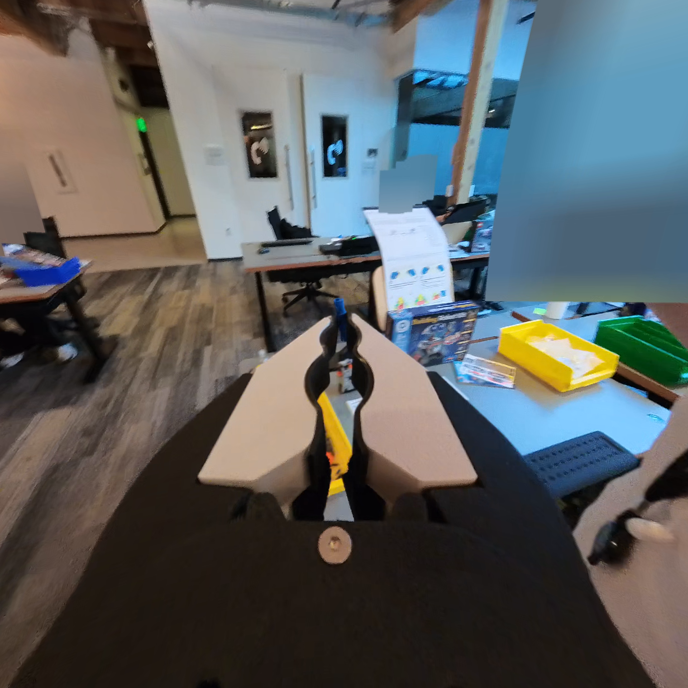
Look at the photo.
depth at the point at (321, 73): 3.91 metres.
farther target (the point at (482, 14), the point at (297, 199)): The point at (297, 199).
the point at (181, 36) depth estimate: 3.35 metres.
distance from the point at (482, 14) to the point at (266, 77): 2.55 metres.
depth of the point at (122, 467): 1.50 metres.
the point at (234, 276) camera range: 4.12 metres.
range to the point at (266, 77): 3.73 metres.
